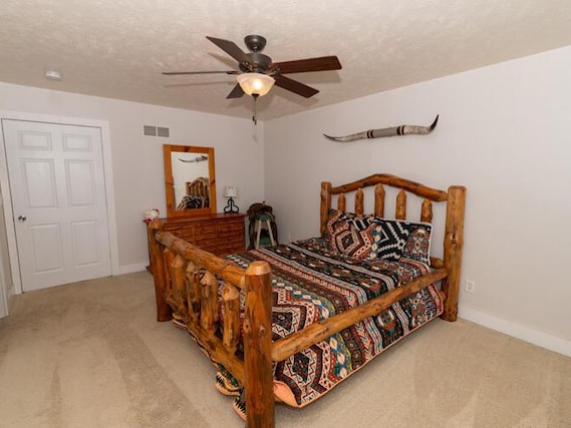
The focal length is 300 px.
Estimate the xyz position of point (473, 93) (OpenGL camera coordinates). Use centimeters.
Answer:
(173, 111, -264)

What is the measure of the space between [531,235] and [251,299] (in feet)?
7.97

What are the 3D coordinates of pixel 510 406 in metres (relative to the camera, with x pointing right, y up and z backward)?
(1.39, -1.19, -1.77)

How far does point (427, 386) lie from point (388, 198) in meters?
1.96

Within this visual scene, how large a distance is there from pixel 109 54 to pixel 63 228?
2.44m

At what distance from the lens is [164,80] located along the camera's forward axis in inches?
123

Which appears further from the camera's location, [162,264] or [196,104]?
[196,104]

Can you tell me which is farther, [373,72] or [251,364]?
[373,72]

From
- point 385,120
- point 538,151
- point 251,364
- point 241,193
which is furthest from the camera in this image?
point 241,193

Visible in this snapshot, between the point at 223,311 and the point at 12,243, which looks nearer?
the point at 223,311

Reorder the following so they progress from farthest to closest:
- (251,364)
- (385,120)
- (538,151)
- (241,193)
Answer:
(241,193), (385,120), (538,151), (251,364)

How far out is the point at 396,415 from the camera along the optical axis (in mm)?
1737

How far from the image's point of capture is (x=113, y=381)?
6.85 ft

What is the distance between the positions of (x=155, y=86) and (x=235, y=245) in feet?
8.07

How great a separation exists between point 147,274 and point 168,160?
1.64m

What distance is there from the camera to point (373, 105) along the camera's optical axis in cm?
347

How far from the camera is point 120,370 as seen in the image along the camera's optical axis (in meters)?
2.21

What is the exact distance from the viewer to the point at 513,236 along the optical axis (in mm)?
2492

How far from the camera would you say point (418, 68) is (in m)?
2.63

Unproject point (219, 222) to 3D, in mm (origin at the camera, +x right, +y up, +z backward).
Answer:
(-999, -122, -4549)

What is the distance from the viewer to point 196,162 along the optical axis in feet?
15.2

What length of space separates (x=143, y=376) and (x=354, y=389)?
148 centimetres

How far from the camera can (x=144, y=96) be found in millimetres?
3759
